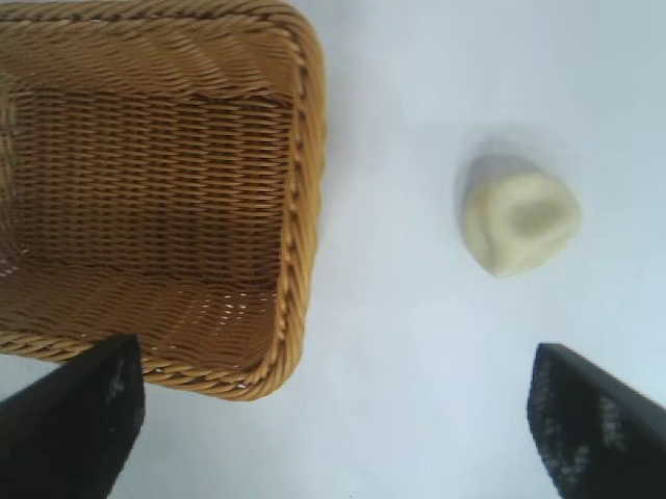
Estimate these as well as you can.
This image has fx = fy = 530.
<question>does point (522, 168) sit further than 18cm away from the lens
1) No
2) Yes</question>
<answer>2)</answer>
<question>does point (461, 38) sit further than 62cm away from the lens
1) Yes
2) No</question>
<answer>2)</answer>
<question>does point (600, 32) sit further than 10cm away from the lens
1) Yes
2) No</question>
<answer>1)</answer>
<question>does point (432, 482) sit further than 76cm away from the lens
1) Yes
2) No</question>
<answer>2)</answer>
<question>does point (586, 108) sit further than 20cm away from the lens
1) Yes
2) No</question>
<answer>1)</answer>
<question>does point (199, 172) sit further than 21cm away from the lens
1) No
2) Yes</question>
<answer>2)</answer>
